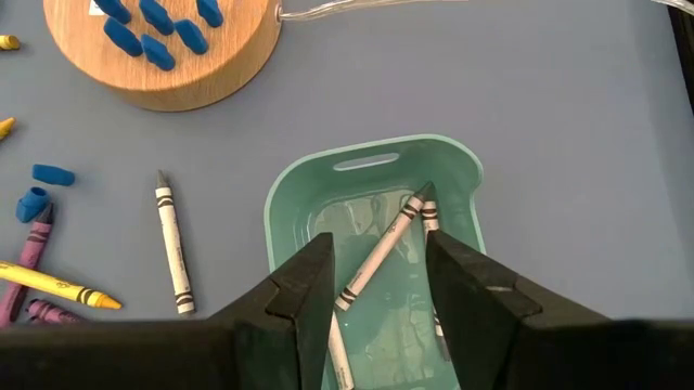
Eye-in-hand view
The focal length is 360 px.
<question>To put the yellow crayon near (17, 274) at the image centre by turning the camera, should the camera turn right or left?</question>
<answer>Left.</answer>
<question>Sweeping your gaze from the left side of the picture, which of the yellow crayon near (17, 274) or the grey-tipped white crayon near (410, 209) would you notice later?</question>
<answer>The grey-tipped white crayon.</answer>
